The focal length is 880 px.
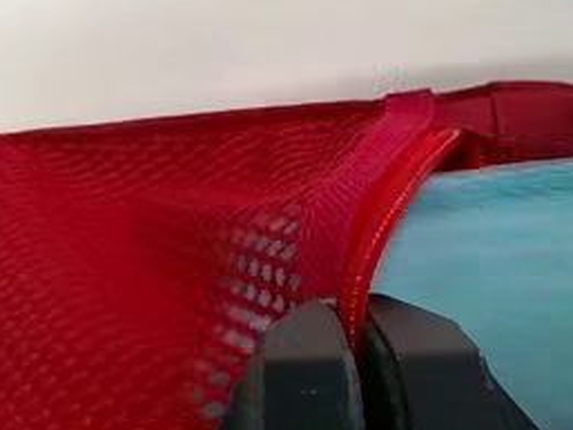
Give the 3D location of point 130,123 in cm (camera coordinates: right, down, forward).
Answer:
(-3.8, -2.2, 21.5)

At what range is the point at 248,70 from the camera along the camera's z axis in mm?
225

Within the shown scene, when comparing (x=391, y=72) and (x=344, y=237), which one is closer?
(x=344, y=237)

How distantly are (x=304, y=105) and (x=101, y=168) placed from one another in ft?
0.160

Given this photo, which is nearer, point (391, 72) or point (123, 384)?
point (123, 384)

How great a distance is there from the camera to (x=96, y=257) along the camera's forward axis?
174 millimetres

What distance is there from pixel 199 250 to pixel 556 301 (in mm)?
68

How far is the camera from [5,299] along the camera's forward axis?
0.566ft

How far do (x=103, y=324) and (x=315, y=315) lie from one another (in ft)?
0.265

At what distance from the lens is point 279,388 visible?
7.2 cm

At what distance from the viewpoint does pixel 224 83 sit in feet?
0.727

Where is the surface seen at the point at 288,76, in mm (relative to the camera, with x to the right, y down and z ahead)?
(0, -34, 220)

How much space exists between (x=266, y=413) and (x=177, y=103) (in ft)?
0.519

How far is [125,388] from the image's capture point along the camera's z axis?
14.6 centimetres

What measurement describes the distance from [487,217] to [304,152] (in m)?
0.064

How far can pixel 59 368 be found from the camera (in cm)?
15.4

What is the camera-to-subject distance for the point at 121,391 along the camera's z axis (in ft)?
0.478

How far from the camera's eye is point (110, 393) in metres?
0.146

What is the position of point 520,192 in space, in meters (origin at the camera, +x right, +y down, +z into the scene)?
(0.035, -0.003, 0.131)

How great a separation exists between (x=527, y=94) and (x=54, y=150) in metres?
0.112
